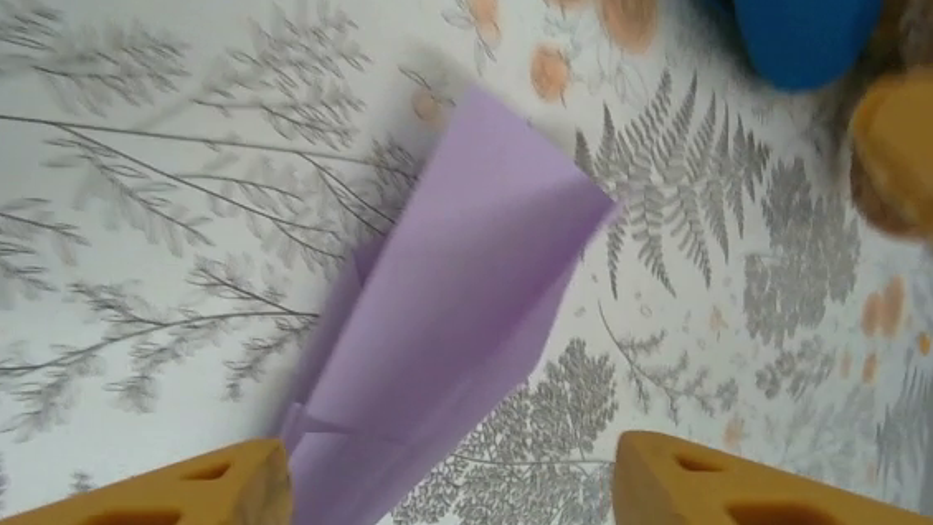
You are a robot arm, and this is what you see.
What is the projected distance from the fingertips to the purple paper at (441, 307) along the approach direction, in millimetres? No need to be exact. Leave out the unit.
Answer: 105
